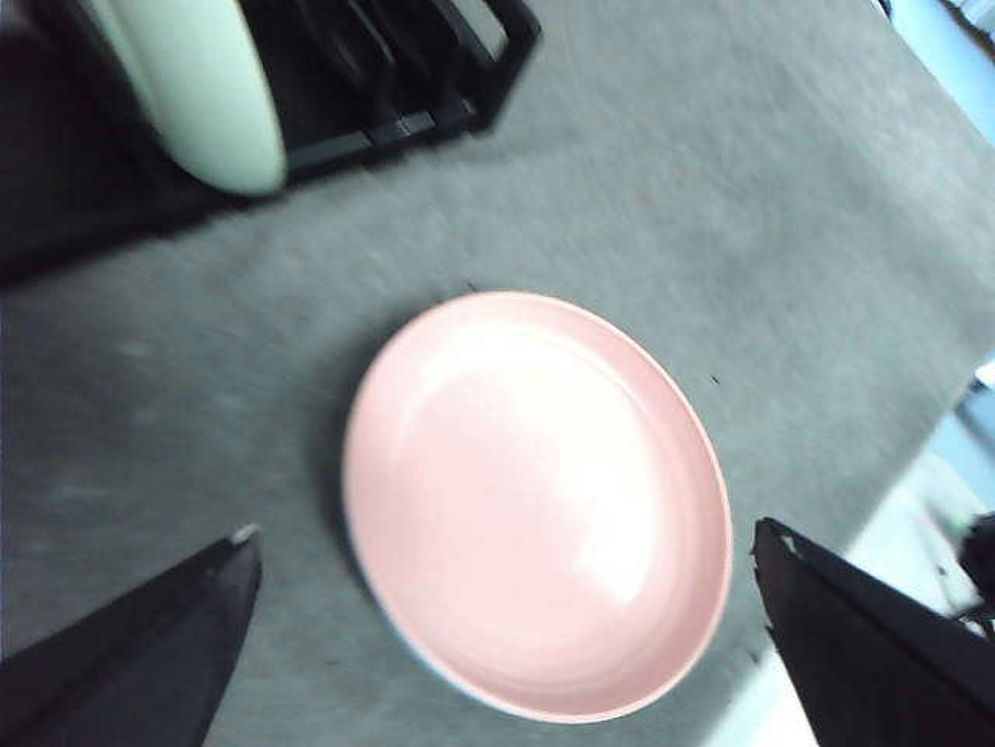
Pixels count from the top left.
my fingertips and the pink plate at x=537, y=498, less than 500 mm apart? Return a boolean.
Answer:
True
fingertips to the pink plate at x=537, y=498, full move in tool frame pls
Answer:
13 mm right, 114 mm down, 209 mm forward
